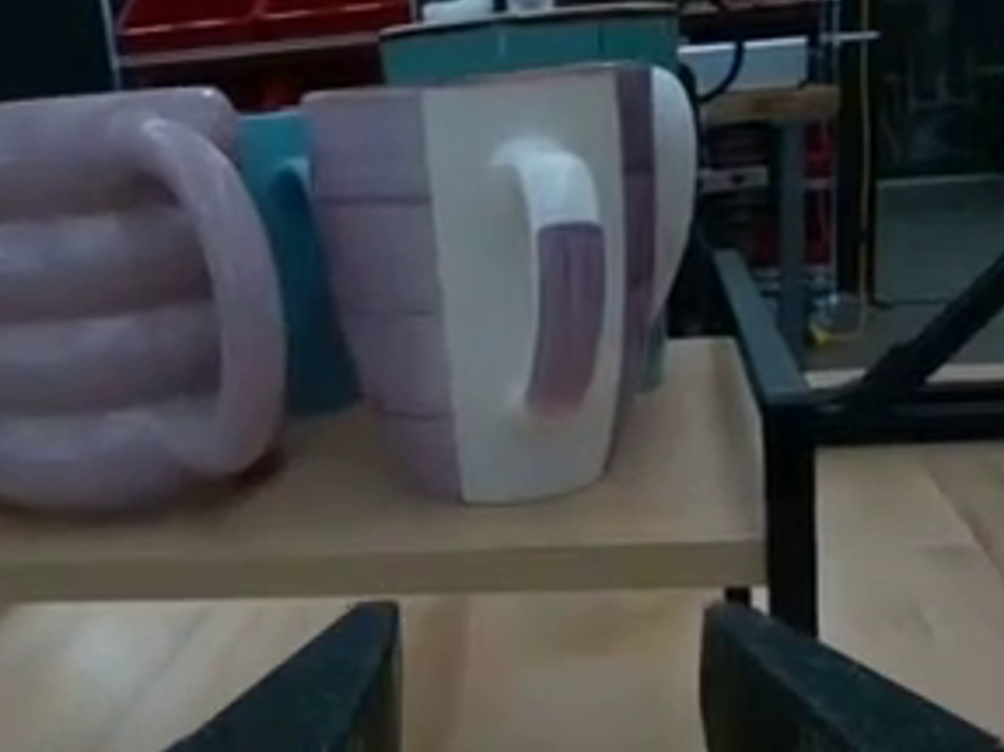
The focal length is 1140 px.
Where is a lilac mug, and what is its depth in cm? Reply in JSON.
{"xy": [106, 292], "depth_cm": 27.7}
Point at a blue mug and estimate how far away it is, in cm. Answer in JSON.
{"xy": [271, 145], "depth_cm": 34.9}
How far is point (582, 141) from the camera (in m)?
0.24
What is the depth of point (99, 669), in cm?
53.4
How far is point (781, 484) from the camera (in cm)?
24.4
